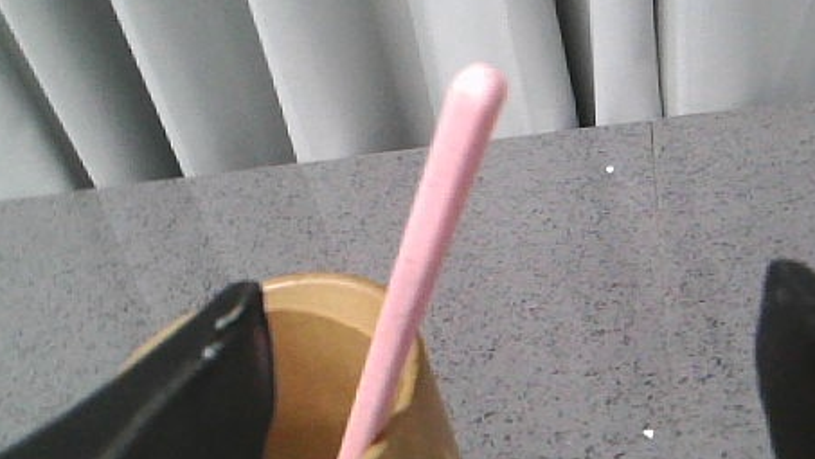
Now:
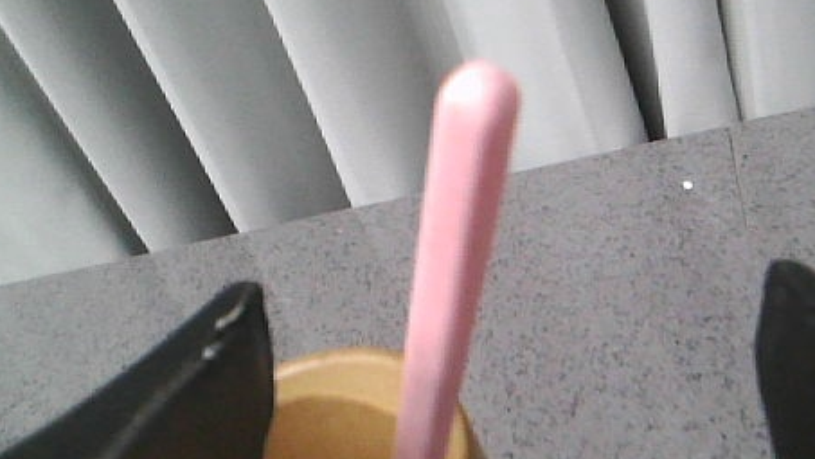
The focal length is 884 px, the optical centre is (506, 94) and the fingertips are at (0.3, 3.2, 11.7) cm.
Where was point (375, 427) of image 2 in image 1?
[336, 339]
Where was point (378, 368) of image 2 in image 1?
[346, 290]
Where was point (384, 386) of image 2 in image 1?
[349, 305]
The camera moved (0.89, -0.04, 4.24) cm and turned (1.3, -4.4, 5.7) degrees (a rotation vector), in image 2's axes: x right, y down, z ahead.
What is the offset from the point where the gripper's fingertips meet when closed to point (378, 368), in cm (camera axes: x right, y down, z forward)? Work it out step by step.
Match in image 1: (346, 290)
Lens distortion: small
With the camera's turn undone = (346, 290) rotated by (-1.3, 4.4, -5.7) degrees = (436, 321)
Parallax in x = 436 - 378 = 58 px
Pixels from centre = 436 - 506 = -70 px
Depth = (focal length * move right - pixels from centre * move ahead) / parallax = (884 * 0.89 - (-70) * 4.24) / 58 = (786.76 - (-296.8)) / 58 = 1083.56 / 58 = 18.7 cm
Right of the camera = (x - centre x) * depth / focal length = (378 - 506) * 18.7 / 884 = -2.7 cm
Down from the camera = (y - centre y) * depth / focal length = (368 - 94) * 18.7 / 884 = 5.8 cm
Offset = (right, down, depth) - fingertips = (-2.7, 5.8, 18.7) - (0.3, 3.2, 11.7) = (-3.0, 2.6, 7.0) cm
Between the fingers? no
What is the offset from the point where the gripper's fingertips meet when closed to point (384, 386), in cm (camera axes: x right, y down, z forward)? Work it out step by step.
Match in image 1: (349, 305)
Lens distortion: small
With the camera's turn undone = (349, 305) rotated by (-1.3, 4.4, -5.7) degrees = (440, 335)
Parallax in x = 440 - 384 = 56 px
Pixels from centre = 440 - 506 = -66 px
Depth = (focal length * move right - pixels from centre * move ahead) / parallax = (884 * 0.89 - (-66) * 4.24) / 56 = (786.76 - (-279.84)) / 56 = 1066.6 / 56 = 19.0 cm
Right of the camera = (x - centre x) * depth / focal length = (384 - 506) * 19.0 / 884 = -2.6 cm
Down from the camera = (y - centre y) * depth / focal length = (386 - 94) * 19.0 / 884 = 6.3 cm
Offset = (right, down, depth) - fingertips = (-2.6, 6.3, 19.0) - (0.3, 3.2, 11.7) = (-2.9, 3.1, 7.3) cm
Between the fingers? no
